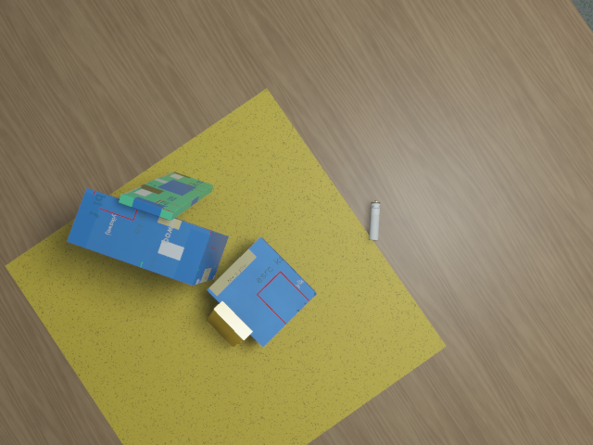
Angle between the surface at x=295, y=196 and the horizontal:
0 deg
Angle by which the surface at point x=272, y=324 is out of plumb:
90 deg
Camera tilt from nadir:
3 deg
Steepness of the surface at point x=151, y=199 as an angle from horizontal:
72 deg
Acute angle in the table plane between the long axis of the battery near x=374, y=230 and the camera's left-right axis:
86 deg
